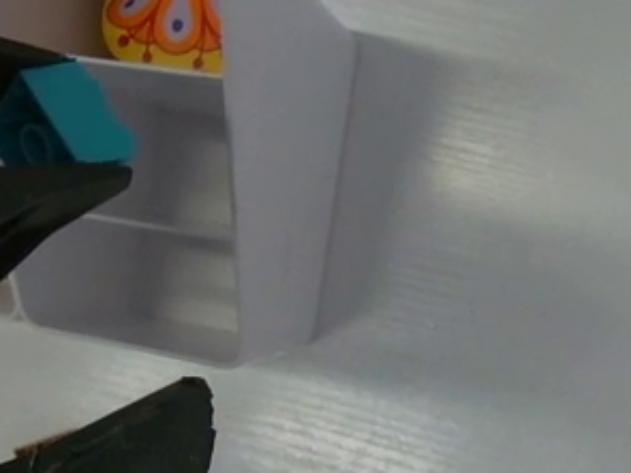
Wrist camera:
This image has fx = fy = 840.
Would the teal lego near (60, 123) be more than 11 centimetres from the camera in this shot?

Yes

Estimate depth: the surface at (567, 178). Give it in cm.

Approx. 33.7 centimetres

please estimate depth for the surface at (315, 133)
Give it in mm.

Approx. 343 millimetres

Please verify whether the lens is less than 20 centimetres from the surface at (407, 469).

No

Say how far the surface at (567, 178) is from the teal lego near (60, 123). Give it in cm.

Approx. 19.3 centimetres

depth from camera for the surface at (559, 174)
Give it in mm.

Approx. 338 millimetres

